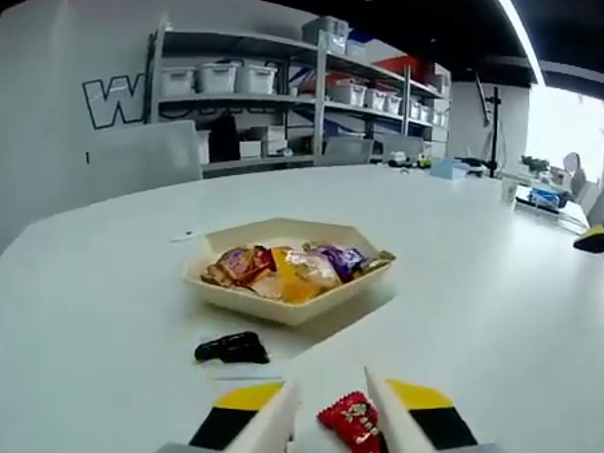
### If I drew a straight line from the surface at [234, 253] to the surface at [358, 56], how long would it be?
approximately 3.098 metres

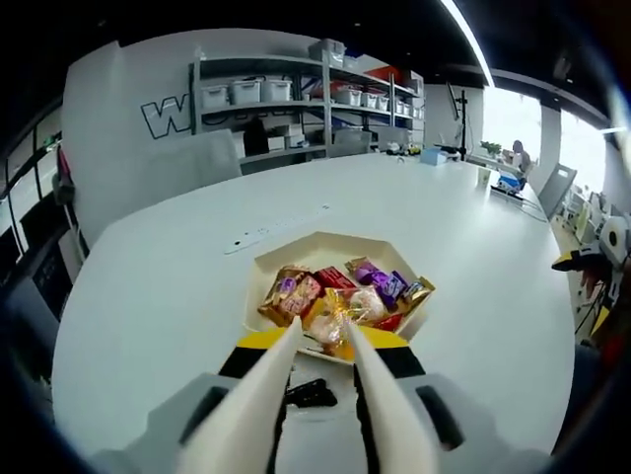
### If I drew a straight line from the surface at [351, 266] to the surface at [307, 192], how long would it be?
approximately 0.398 metres

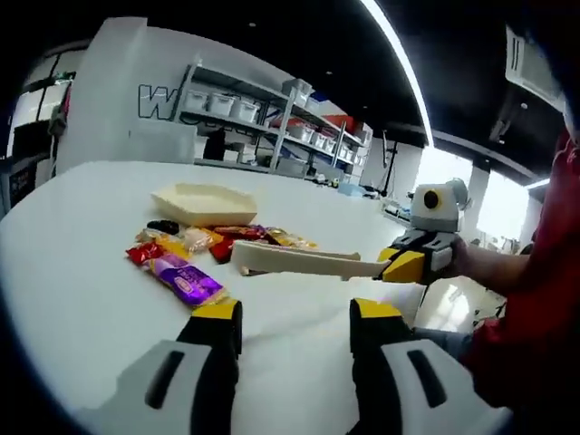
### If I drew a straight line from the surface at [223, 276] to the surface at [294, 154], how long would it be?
approximately 3.549 metres

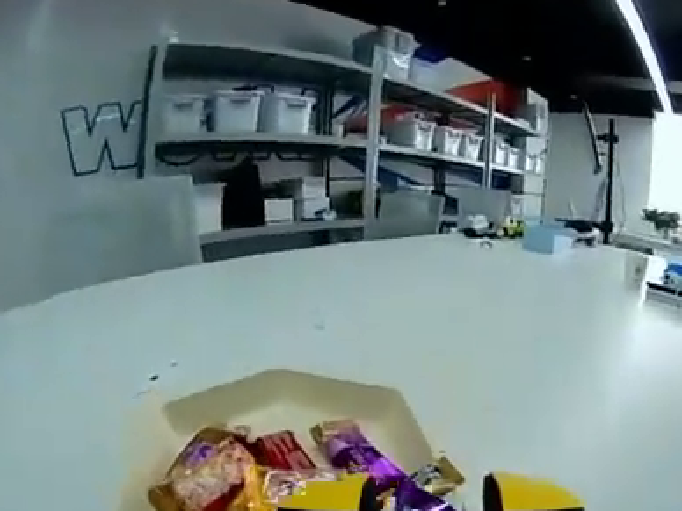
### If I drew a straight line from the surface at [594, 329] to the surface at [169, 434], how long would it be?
approximately 0.561 metres

